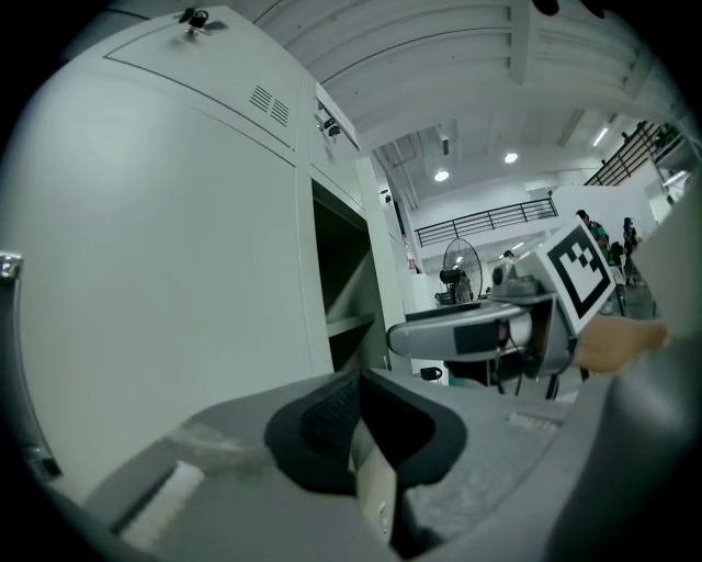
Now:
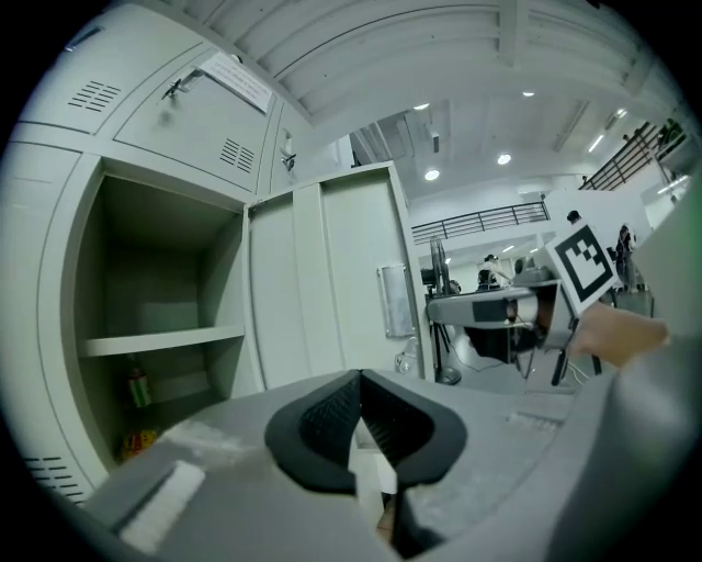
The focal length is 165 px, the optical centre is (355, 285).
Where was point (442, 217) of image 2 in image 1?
[452, 217]
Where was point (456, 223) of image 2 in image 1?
[466, 222]
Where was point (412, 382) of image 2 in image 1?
on the gripper
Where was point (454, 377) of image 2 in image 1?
hidden
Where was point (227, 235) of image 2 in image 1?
[342, 248]
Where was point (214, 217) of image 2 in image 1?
[335, 234]
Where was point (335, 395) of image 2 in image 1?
on the gripper
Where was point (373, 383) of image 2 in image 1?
on the gripper
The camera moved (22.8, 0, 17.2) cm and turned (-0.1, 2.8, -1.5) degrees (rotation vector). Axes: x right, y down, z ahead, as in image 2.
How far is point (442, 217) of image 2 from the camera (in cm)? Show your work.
Match in image 1: (452, 217)
Lens distortion: too large to triangulate
Depth: about 499.0 cm
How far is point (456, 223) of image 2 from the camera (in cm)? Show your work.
Match in image 1: (466, 222)
Lens distortion: too large to triangulate
Depth: about 481.5 cm
